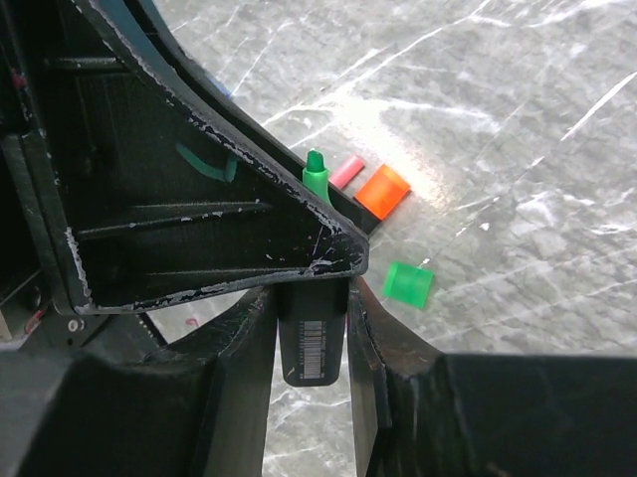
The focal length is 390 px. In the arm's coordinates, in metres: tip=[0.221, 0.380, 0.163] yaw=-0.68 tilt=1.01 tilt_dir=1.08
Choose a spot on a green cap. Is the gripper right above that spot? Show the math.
Green cap: at (408, 282)
Going straight down, the gripper lands at: (311, 284)
Error right in the picture ≈ 0.023 m
Error up in the picture ≈ 0.000 m
Picture right, in the arm's axes = (cos(yaw), sin(yaw)) = (cos(-0.68), sin(-0.68)) = (0.778, -0.629)
Picture up, in the arm's axes = (-sin(yaw), cos(yaw)) = (0.629, 0.778)
Move = error right × picture right + error up × picture up = 0.023 × (0.778, -0.629) + 0.000 × (0.629, 0.778) = (0.018, -0.014) m
Target = tip + move = (0.221, 0.380) + (0.018, -0.014) = (0.239, 0.366) m
Distance to move = √(0.018² + (-0.014)²) = 0.023 m
Lined up (within 0.02 m)? 0.023 ≥ 0.02, so no
